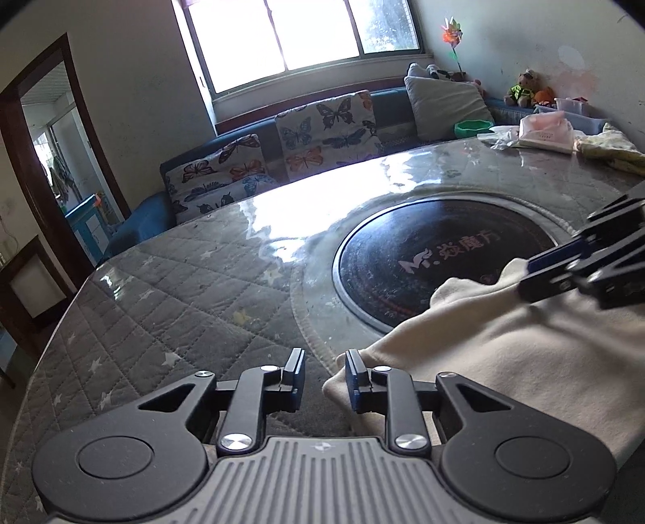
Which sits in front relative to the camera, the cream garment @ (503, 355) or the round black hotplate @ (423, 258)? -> The cream garment, it seems.
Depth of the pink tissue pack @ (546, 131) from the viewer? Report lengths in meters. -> Estimated at 0.415 meters.
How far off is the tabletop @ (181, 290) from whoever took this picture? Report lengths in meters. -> Roughly 0.336 meters.
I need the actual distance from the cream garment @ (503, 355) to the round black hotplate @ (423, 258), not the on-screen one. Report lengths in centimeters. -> About 14.8 centimeters, straight-line.
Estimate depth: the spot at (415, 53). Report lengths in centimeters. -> The depth is 218.4 centimeters.
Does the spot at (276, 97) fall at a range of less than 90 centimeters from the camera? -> no
